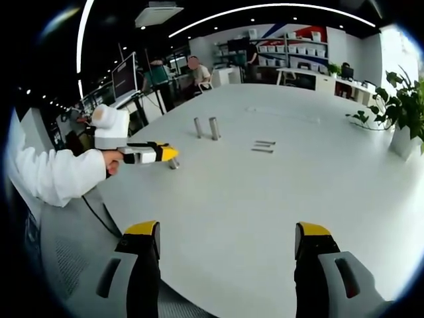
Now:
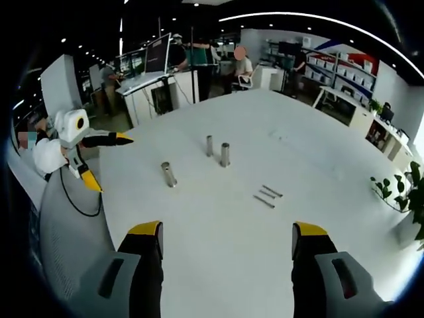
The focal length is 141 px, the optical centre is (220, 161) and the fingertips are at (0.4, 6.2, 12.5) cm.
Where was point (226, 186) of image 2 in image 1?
[225, 151]
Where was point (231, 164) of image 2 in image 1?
[222, 137]
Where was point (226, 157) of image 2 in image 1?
[215, 129]
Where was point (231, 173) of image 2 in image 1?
[224, 142]
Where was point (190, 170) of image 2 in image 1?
[188, 152]
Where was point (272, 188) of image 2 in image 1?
[264, 140]
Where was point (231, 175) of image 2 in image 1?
[225, 144]
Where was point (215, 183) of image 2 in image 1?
[214, 152]
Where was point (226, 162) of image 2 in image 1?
[217, 135]
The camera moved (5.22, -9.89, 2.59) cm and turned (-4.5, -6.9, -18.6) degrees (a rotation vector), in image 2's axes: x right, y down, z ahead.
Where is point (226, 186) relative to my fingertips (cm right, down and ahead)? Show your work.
In image 1: (225, 151)
Lens distortion: small
Corrected for the turn = (225, 151) rotated by (4.5, 6.9, 18.6) degrees = (247, 145)
Disparity in y = 145 - 186 = -41 px
Pixels from centre = 145 - 161 = -16 px
Depth = (focal length * move down - pixels from centre * move ahead) / disparity = (141 * (-9.89) - (-16) * 2.59) / (-41) = (-1394.49 - (-41.44)) / (-41) = -1353.05 / (-41) = 33.0 cm
Right of the camera = (x - centre x) * depth / focal length = (226 - 220) * 33.0 / 141 = 1.4 cm
Down from the camera = (y - centre y) * depth / focal length = (186 - 161) * 33.0 / 141 = 5.9 cm
From the fingertips = (right, down, depth) - fingertips = (1.4, 5.9, 33.0) - (0.4, 6.2, 12.5) = (1.0, -0.3, 20.5) cm
Would the fingertips close on that exact spot? no
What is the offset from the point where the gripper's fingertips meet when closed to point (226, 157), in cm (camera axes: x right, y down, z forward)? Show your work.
In image 1: (215, 129)
Lens distortion: small
Corrected for the turn = (215, 129) rotated by (4.5, 6.9, 18.6) degrees = (244, 120)
Disparity in y = 120 - 157 = -37 px
Pixels from centre = 120 - 161 = -41 px
Depth = (focal length * move down - pixels from centre * move ahead) / disparity = (141 * (-9.89) - (-41) * 2.59) / (-37) = (-1394.49 - (-106.19)) / (-37) = -1288.3 / (-37) = 34.8 cm
Right of the camera: about 1.3 cm
Down from the camera: about -1.1 cm
From the fingertips = (right, down, depth) - fingertips = (1.3, -1.1, 34.8) - (0.4, 6.2, 12.5) = (0.9, -7.3, 22.3) cm
Would the fingertips close on that exact spot? no
